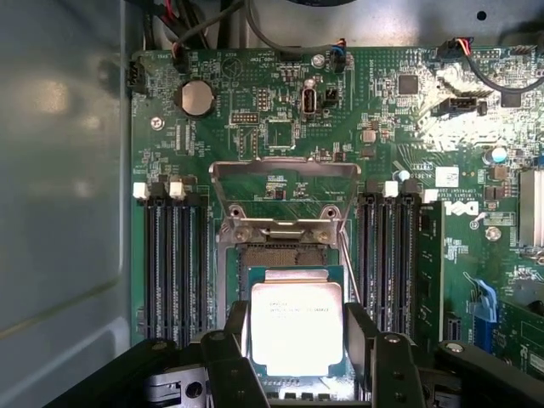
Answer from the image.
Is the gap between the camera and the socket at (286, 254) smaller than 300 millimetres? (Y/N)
Y
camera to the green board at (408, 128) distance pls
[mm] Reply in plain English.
It's 194 millimetres away.
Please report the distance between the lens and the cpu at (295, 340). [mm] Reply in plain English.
Approximately 134 millimetres.
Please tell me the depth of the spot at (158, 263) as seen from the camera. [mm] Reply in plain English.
199 millimetres from the camera.
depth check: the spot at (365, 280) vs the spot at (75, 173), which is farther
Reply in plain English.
Probably the spot at (365, 280).
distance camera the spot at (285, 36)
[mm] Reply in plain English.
210 millimetres, roughly.
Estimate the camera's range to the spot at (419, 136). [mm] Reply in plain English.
Estimated at 193 millimetres.
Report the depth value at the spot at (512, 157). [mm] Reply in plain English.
Close to 191 millimetres.
